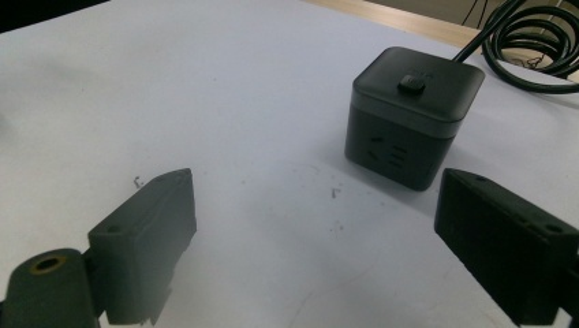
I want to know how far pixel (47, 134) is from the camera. 23.9 centimeters
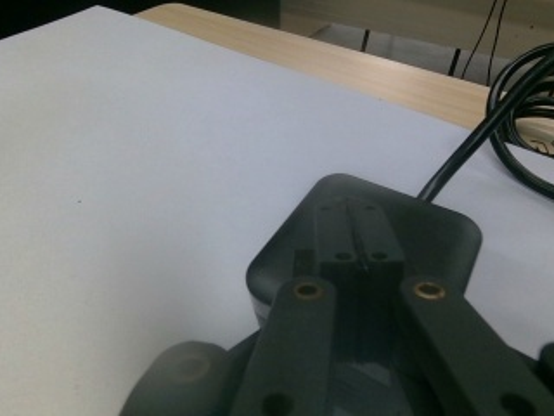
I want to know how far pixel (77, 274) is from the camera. 19.3 centimeters
